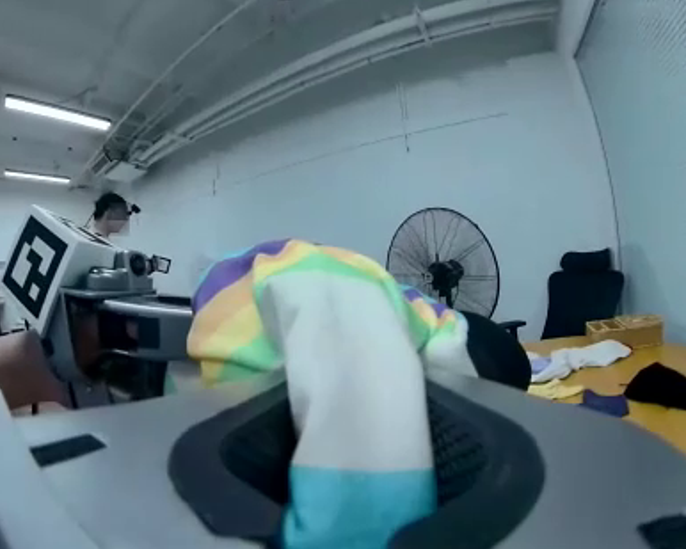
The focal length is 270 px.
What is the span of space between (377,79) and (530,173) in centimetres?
154.0

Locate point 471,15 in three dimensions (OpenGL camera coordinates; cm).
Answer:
(85.2, 172.8, -117.8)

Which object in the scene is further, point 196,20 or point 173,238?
point 173,238

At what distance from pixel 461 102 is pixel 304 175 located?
153.5 cm

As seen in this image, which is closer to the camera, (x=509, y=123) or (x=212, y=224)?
(x=509, y=123)

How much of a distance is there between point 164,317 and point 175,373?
0.035 m

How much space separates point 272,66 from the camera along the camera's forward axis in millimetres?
2104

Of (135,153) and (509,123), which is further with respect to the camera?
(135,153)

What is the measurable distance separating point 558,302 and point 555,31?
199.6 cm

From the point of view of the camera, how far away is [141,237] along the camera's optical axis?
4249mm

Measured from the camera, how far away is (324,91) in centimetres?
224.6

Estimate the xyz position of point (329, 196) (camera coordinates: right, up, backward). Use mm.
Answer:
(-126, 691, -2330)

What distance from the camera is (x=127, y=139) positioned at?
300.4cm

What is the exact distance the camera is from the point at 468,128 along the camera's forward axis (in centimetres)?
168.7

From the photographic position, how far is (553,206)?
1465mm

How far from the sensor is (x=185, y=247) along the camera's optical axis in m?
3.480

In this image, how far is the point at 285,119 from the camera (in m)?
2.499
